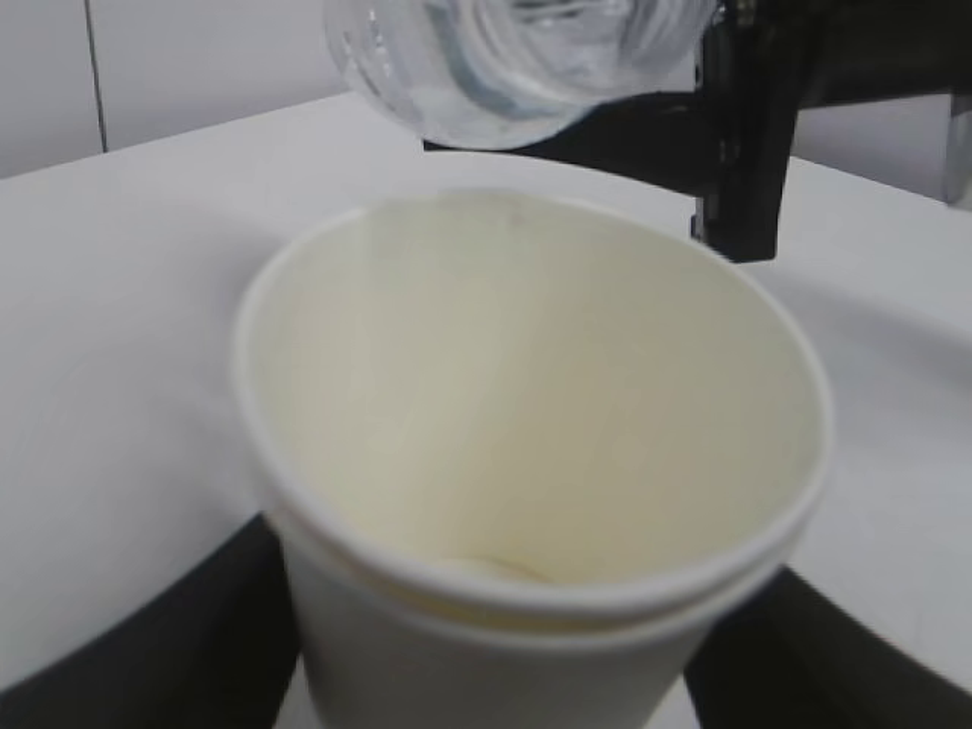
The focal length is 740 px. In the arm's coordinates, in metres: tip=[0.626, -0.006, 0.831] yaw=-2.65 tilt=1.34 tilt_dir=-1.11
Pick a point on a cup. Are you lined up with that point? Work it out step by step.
Cup: at (532, 456)
Spot straight below the gripper: below the image
Offset right in the image ≈ 0.006 m
Offset up in the image ≈ 0.020 m
Image right, in the arm's axes = (cos(yaw), sin(yaw)) = (cos(-2.65), sin(-2.65)) = (-0.882, -0.472)
Image up, in the arm's axes = (-sin(yaw), cos(yaw)) = (0.472, -0.882)
Move = offset right * image right + offset up * image up = 0.006 * (-0.882, -0.472) + 0.020 * (0.472, -0.882) = (0.004, -0.020) m
Target = tip + move = (0.626, -0.006) + (0.004, -0.020) = (0.630, -0.026) m
Distance to move = sqrt(0.004^2 + (-0.020)^2) = 0.02040 m
Lined up (within 0.02 m)? 0.02040 >= 0.02, so no
